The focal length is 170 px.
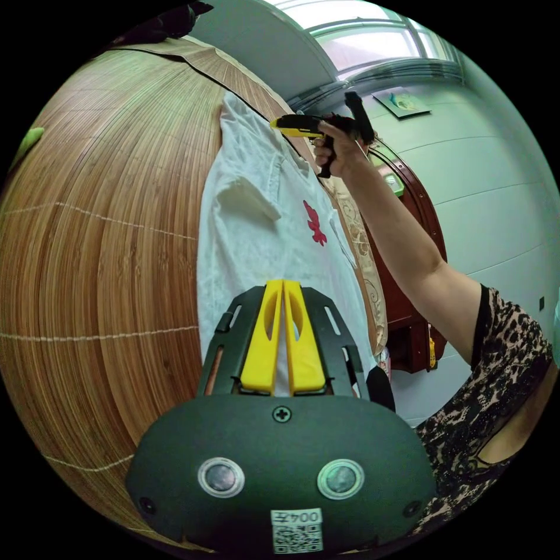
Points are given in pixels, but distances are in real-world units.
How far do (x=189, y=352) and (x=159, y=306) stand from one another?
0.040 m

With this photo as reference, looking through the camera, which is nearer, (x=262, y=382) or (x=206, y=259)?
(x=262, y=382)

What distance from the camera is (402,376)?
1023 mm

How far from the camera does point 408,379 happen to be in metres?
0.987

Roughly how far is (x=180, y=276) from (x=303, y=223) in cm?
28.5

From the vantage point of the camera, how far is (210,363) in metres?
0.066

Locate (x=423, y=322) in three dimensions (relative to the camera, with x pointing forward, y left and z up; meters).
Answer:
(0.891, -1.028, -0.297)

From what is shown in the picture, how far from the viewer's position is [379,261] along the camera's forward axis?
1038mm

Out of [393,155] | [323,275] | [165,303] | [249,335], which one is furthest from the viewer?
[393,155]

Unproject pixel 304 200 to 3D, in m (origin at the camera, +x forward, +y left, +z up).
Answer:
(0.399, -0.063, 0.207)

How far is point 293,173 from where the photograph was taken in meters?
0.396

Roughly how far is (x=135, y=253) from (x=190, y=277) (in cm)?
4.8

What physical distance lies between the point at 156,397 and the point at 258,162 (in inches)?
13.50

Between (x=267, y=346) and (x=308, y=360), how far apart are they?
0.020 m

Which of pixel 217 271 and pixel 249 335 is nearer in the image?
pixel 249 335

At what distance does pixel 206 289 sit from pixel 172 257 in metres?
0.038

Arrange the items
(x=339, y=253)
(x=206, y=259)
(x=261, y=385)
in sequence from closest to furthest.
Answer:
(x=261, y=385), (x=206, y=259), (x=339, y=253)

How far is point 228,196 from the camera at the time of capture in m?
0.168

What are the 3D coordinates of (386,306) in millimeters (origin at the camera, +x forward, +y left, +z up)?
(988, -734, -179)

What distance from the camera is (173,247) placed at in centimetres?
11.7

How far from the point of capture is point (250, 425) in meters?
0.041

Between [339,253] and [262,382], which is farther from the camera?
[339,253]

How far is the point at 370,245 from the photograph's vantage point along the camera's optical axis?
1.056 m
